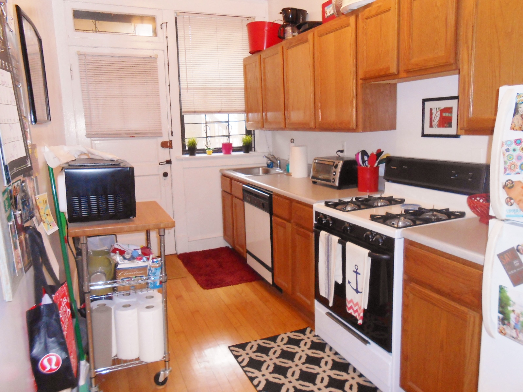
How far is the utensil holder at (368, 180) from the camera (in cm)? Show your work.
Opposite edges: (369, 166), (369, 192)
Real size ≈ 18.8 cm
Size in pixels = 192 − 166 = 26 px
Focal length ≈ 390 px
Distance = focal length × real size ÷ size in pixels = 390 × 18.8 ÷ 26 = 282.0 cm
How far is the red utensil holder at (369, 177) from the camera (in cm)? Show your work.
Opposite edges: (368, 166), (368, 192)
Real size ≈ 18.5 cm
Size in pixels = 192 − 166 = 26 px
Distance = focal length × real size ÷ size in pixels = 390 × 18.5 ÷ 26 = 277.5 cm
